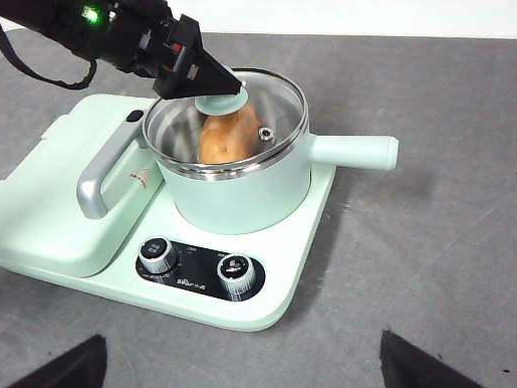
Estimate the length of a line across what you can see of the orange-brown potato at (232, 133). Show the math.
True size ≈ 5.8 cm
Edge pixels: (200, 140), (257, 129)
Apparent size = √((257 - 200)² + (140 - 129)²) = 58 px
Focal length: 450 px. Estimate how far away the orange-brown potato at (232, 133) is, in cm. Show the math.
Depth = focal length · true size / apparent size = 450 · 5.8 / 58 = 45.0 cm
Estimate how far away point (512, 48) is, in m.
0.66
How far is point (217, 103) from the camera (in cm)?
40.7
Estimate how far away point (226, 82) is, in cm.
39.0
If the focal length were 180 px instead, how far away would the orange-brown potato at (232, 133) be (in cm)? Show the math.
Depth = focal length · true size / apparent size = 180 · 5.8 / 58 = 18.0 cm
